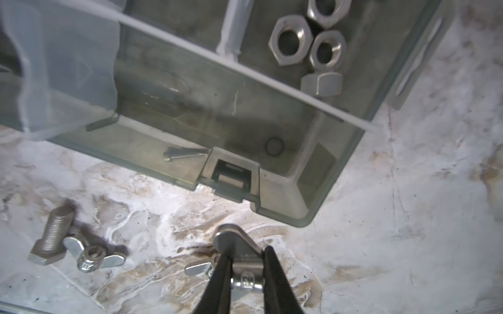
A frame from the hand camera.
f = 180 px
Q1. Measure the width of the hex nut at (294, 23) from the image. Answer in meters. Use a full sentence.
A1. The estimated width of the hex nut at (294, 23) is 0.025 m.

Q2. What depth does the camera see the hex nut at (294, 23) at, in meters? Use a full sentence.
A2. The distance from the camera to the hex nut at (294, 23) is 0.101 m.

